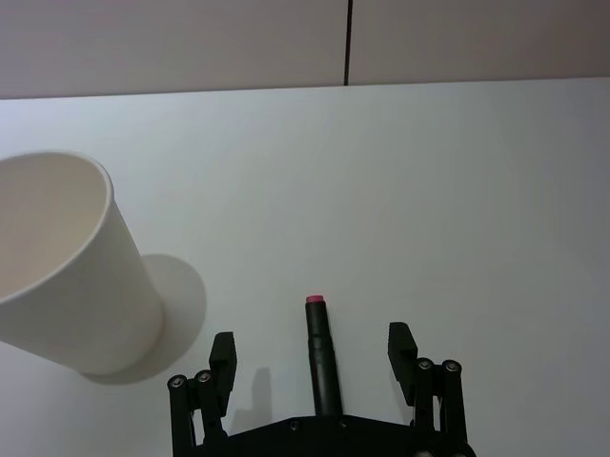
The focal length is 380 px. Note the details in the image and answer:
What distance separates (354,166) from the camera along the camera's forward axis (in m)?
0.342

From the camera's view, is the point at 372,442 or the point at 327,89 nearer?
the point at 372,442

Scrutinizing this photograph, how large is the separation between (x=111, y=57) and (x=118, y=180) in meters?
0.145

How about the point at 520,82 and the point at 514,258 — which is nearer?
the point at 514,258

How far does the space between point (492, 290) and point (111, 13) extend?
1.350 ft

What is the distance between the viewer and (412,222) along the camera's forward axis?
302 mm

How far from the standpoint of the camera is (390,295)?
0.265 metres

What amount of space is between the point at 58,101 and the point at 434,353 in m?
0.455

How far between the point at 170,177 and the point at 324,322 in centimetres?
19.9

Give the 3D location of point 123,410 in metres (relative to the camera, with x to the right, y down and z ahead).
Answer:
(-0.110, 0.112, 0.229)

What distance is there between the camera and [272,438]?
10.9cm

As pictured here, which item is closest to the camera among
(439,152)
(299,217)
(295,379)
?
(295,379)

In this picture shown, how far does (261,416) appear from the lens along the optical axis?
221 mm

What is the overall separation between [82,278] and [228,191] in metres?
0.184

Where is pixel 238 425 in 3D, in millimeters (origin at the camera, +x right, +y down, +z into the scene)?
(-38, 116, 220)

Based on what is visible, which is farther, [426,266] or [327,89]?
[327,89]

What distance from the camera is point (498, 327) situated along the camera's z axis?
0.813ft

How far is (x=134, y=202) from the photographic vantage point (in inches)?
12.77

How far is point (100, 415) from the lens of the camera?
228 mm

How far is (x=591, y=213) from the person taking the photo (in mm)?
300

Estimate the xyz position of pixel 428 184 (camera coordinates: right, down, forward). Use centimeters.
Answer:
(11.0, -3.9, 32.6)

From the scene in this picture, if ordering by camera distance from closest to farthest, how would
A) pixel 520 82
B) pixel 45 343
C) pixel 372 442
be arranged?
pixel 372 442, pixel 45 343, pixel 520 82

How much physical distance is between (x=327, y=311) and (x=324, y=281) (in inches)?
0.95
